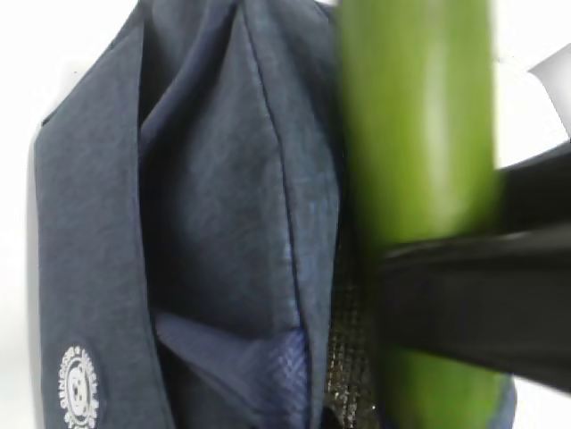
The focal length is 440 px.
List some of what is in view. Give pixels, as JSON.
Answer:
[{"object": "cucumber", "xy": [419, 134]}, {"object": "fabric", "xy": [215, 179]}]

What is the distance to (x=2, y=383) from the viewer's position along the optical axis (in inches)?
7.69
